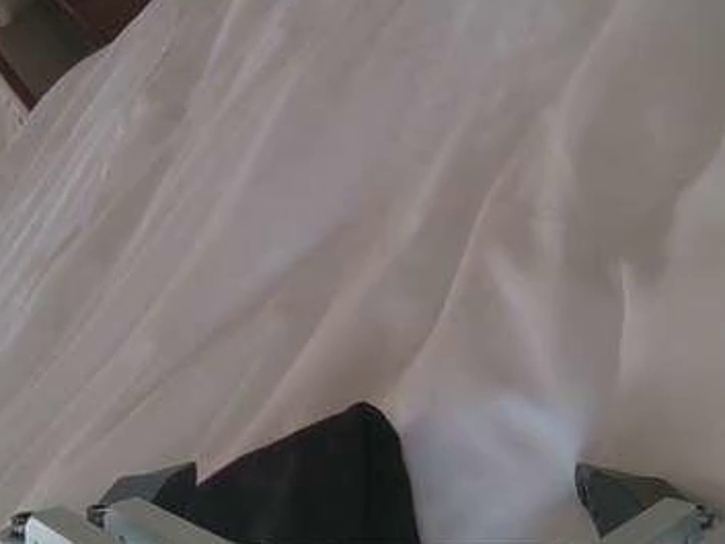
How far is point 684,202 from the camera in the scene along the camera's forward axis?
235mm

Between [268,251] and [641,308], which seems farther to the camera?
[268,251]

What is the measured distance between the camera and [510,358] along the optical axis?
0.801ft

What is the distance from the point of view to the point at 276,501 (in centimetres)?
23.8

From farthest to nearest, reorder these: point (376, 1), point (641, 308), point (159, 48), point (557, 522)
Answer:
point (159, 48)
point (376, 1)
point (641, 308)
point (557, 522)

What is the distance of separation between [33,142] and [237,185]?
0.877 m

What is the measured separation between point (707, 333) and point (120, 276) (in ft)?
1.286

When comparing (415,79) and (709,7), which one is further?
(415,79)

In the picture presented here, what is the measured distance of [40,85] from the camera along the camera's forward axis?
9.512ft

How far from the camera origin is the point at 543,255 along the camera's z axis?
264 mm

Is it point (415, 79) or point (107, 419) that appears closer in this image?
point (107, 419)

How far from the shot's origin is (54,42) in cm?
301.5

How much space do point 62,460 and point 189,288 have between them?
107 mm

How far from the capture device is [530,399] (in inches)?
8.98

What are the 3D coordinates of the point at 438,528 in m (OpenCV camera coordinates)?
(0.021, 0.071, 0.222)

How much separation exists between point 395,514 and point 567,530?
2.03 inches

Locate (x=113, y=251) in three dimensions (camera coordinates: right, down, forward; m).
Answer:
(-0.173, -0.014, 0.557)

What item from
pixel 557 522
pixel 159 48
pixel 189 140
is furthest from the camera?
pixel 159 48

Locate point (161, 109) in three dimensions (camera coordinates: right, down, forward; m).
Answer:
(-0.191, -0.154, 0.766)

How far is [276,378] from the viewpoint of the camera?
31.8cm

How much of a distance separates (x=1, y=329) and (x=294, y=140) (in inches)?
11.49

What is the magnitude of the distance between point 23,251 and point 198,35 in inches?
12.66

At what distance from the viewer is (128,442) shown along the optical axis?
13.96 inches
